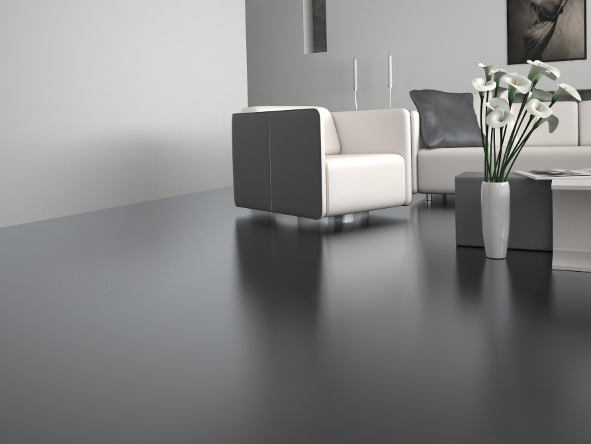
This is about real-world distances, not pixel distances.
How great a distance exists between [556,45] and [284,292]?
5129 millimetres

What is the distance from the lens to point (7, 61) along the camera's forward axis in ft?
11.3

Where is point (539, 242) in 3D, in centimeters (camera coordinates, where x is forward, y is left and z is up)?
(254, -104, -8)

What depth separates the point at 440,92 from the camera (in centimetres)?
435

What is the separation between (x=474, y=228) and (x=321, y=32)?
5.23 m

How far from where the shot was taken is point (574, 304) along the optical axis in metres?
1.82

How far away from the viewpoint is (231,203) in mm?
4428

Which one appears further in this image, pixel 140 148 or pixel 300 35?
pixel 300 35

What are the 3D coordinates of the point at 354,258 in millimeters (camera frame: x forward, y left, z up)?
(2483, -246, -151)

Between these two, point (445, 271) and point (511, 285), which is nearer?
point (511, 285)

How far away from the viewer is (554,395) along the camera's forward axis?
123cm

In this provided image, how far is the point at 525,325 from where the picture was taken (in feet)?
5.39

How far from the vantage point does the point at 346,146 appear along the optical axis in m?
3.96

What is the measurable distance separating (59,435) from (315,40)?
680cm

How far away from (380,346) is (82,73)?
3.28 m

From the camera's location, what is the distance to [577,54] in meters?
5.79

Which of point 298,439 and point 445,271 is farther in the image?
point 445,271

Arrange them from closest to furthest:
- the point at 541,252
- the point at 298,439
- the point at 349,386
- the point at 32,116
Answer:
the point at 298,439 < the point at 349,386 < the point at 541,252 < the point at 32,116

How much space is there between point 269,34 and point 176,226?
4.60 m

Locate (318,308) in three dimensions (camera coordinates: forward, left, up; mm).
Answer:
(1826, -70, -260)

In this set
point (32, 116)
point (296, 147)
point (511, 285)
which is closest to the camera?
point (511, 285)

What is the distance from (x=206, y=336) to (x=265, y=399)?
41 cm

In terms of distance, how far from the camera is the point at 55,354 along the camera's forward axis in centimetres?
150
